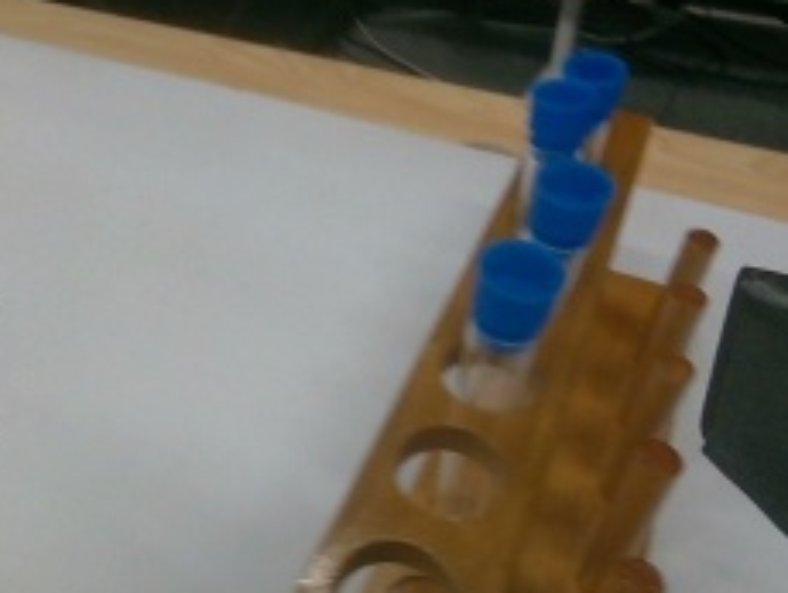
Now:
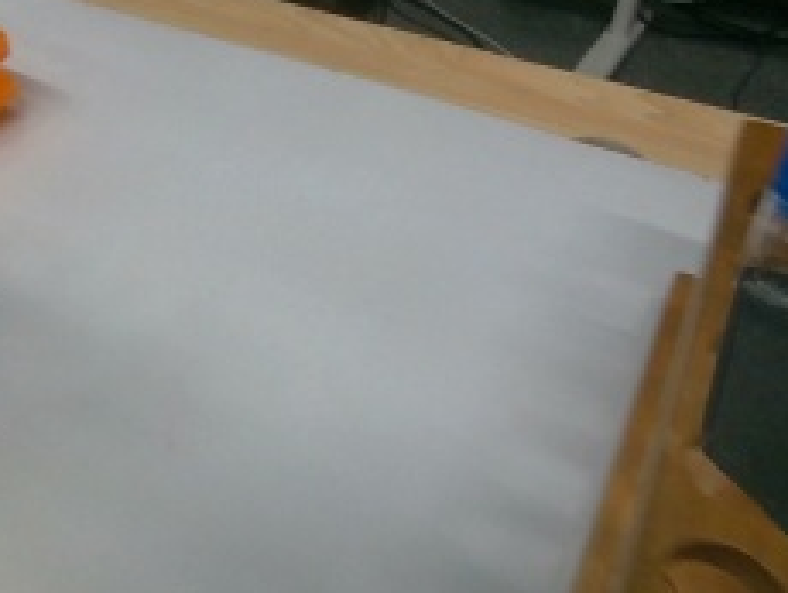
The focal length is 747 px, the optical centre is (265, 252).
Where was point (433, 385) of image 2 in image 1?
[297, 357]
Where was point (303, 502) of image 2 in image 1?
[166, 463]
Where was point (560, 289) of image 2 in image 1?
[423, 271]
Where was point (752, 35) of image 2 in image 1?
[683, 70]
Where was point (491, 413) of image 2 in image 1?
[348, 379]
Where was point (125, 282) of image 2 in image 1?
[20, 279]
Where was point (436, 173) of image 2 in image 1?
[321, 174]
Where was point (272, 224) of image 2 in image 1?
[163, 224]
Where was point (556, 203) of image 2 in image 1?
[428, 197]
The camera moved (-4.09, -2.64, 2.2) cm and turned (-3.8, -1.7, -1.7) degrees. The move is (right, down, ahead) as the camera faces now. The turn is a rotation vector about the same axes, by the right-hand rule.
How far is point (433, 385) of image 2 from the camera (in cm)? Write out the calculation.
Same point in image 1: (297, 357)
Lens distortion: small
With the camera's turn undone = (297, 357) rotated by (3.8, 1.7, 1.7) degrees = (317, 308)
Parallax in x = 317 - 433 = -116 px
Pixels from centre = 317 - 265 = 52 px
Depth = (focal length * move right - pixels from centre * move ahead) / parallax = (747 * (-4.09) - 52 * 2.2) / (-116) = (-3055.23 - 114.4) / (-116) = -3169.63 / (-116) = 27.3 cm
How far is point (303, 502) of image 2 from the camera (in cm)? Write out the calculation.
Same point in image 1: (166, 463)
Lens distortion: small
With the camera's turn undone = (166, 463) rotated by (3.8, 1.7, 1.7) degrees = (185, 407)
Parallax in x = 185 - 303 = -118 px
Pixels from centre = 185 - 265 = -80 px
Depth = (focal length * move right - pixels from centre * move ahead) / parallax = (747 * (-4.09) - (-80) * 2.2) / (-118) = (-3055.23 - (-176)) / (-118) = -2879.23 / (-118) = 24.4 cm
